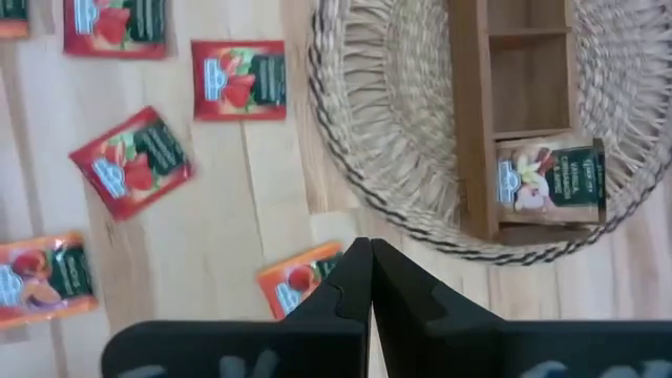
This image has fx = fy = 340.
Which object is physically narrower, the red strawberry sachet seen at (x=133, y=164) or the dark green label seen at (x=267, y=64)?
The dark green label.

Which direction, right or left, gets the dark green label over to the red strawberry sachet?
Left.

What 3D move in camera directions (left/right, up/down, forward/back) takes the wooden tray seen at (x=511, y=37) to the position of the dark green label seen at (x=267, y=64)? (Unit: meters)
0.193 m left, 0.013 m down and 0.023 m forward.

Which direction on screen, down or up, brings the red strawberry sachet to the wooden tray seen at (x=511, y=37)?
Up.

